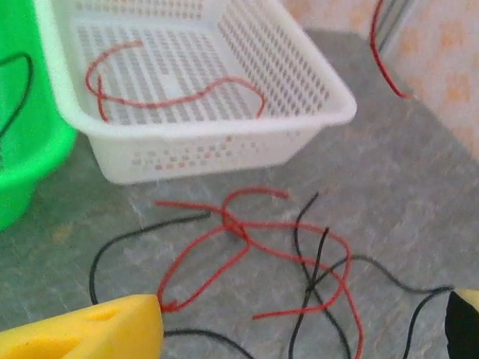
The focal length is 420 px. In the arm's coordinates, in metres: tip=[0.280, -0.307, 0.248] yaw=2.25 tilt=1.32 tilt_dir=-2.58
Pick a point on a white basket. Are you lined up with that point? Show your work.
White basket: pixel (313, 106)
Spot straight below the gripper: below the image
Error right in the image: about 0.076 m
Error up in the image: about 0.330 m
Image right, in the arm's axes = (cos(yaw), sin(yaw)) = (cos(2.25), sin(2.25)) = (-0.628, 0.778)
Image up, in the arm's axes = (-sin(yaw), cos(yaw)) = (-0.778, -0.628)
Move = error right * image right + error up * image up = 0.076 * (-0.628, 0.778) + 0.330 * (-0.778, -0.628) = (-0.304, -0.148) m
New position = tip + move = (0.280, -0.307) + (-0.304, -0.148) = (-0.024, -0.455) m
Length of the move = sqrt((-0.304)^2 + (-0.148)^2) = 0.338 m
Lined up (within 0.02 m)? 0.338 >= 0.02, so no
